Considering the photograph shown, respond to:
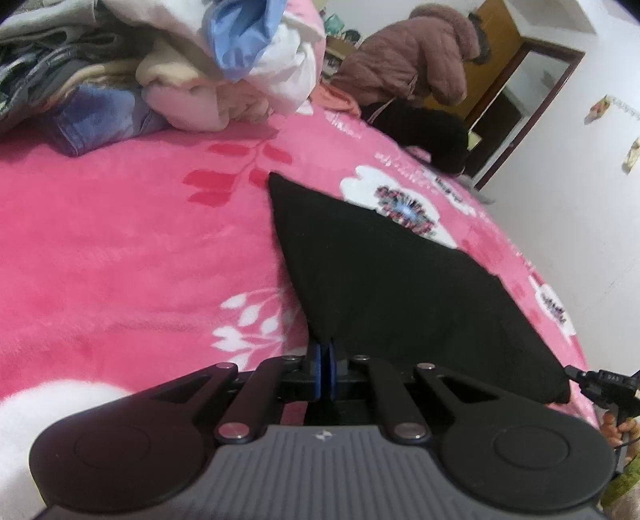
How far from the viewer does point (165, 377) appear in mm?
125

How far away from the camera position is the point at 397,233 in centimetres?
35.3

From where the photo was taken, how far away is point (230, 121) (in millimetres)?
392

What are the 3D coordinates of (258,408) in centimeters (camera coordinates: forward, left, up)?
(6.8, 1.5, -3.3)

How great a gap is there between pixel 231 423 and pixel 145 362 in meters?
0.09

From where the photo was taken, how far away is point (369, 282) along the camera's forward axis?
26.2 cm

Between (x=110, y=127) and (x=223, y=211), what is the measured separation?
0.15m

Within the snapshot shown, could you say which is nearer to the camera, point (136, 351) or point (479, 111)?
point (136, 351)

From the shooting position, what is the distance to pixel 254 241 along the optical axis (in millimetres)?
229

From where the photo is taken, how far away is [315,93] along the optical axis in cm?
75.1

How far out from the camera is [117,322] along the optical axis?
12.6 centimetres

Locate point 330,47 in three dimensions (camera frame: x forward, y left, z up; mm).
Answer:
(1558, -60, 1502)

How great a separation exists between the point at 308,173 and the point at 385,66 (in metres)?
0.71

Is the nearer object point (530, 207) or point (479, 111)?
point (530, 207)

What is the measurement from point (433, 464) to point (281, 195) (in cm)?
27.5

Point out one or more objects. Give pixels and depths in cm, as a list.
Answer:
- black cloth (400,288): 27.9 cm
- pink blanket (119,248): 15.6 cm

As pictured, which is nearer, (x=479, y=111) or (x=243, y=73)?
(x=243, y=73)

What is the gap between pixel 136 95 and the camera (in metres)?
0.23
